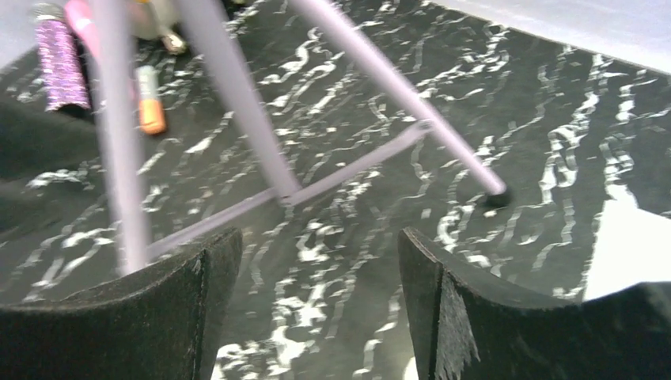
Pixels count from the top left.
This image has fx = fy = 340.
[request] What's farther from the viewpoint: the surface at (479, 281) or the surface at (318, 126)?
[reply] the surface at (318, 126)
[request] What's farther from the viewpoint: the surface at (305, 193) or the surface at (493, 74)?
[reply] the surface at (493, 74)
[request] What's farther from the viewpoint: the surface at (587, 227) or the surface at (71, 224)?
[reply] the surface at (71, 224)
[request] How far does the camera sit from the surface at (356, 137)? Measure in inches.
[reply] 15.0 inches
